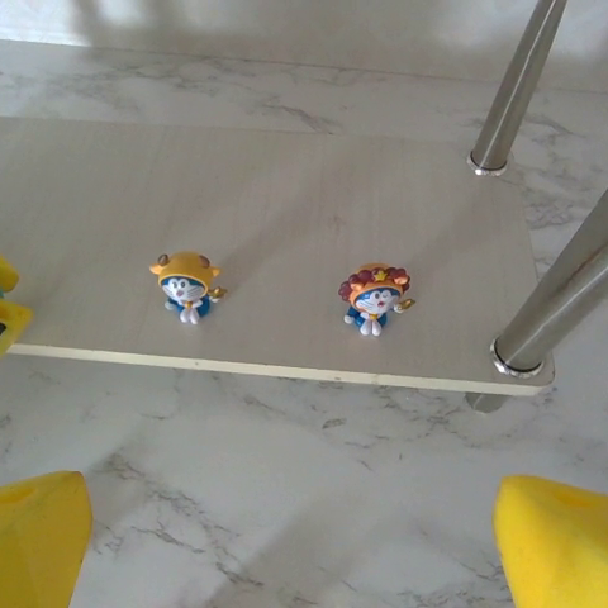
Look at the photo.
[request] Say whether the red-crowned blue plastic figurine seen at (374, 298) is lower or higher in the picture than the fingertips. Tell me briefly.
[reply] In the picture, the red-crowned blue plastic figurine seen at (374, 298) appears higher than the fingertips.
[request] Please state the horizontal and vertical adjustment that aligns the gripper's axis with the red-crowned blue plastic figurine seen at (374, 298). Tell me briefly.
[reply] The gripper should go 4.3 cm right and 3.4 cm down.
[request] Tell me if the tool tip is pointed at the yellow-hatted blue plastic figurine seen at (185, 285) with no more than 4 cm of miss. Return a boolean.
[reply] false
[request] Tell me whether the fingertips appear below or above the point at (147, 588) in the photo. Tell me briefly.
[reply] The fingertips appear above the point at (147, 588) in the photo.
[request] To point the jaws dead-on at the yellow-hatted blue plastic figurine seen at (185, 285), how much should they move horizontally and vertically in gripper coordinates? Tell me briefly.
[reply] You'd move 5.9 cm left and 3.1 cm down.
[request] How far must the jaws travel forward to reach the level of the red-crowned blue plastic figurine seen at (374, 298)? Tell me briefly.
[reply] Roughly 17.5 cm.
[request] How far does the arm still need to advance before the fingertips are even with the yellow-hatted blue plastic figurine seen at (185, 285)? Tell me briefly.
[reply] Estimated 18.3 cm.
